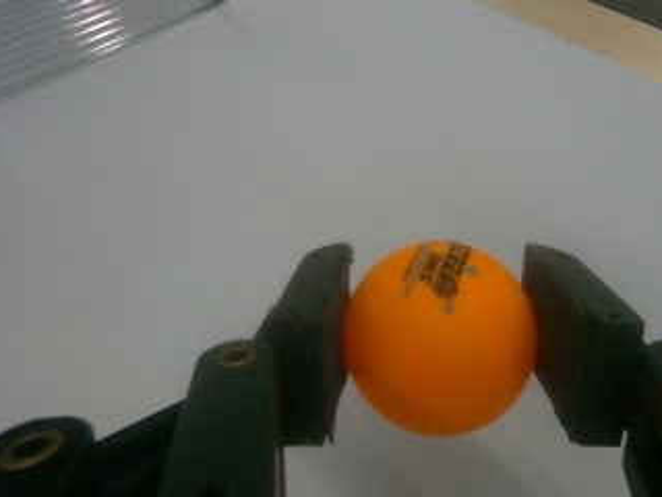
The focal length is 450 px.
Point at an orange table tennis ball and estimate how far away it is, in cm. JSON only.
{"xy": [437, 330], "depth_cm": 6.9}
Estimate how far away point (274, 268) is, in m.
0.176
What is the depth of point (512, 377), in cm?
7.4
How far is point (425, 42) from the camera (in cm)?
26.6
